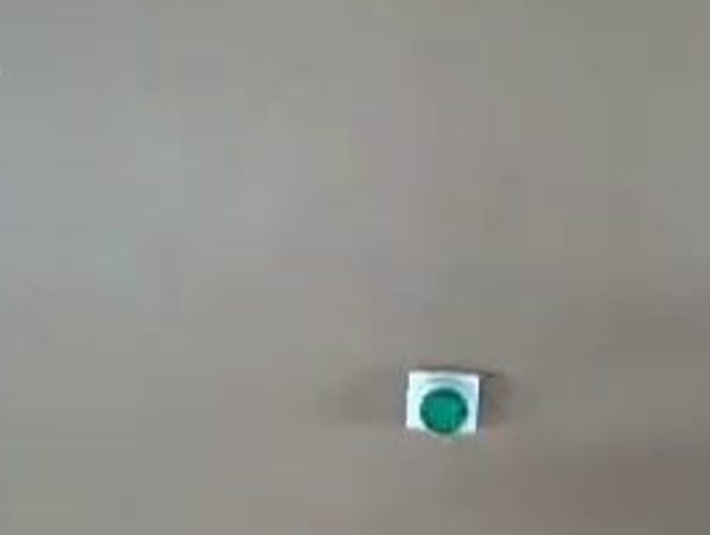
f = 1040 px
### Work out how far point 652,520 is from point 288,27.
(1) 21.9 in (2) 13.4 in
(2)

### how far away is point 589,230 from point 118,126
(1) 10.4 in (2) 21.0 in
(1)

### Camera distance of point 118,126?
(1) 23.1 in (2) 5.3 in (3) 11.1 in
(1)

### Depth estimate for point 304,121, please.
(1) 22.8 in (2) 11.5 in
(1)

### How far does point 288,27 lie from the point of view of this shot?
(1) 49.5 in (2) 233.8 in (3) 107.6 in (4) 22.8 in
(4)

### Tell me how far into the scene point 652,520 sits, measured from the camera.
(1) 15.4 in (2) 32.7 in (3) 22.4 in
(3)

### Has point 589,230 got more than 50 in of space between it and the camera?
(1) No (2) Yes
(1)

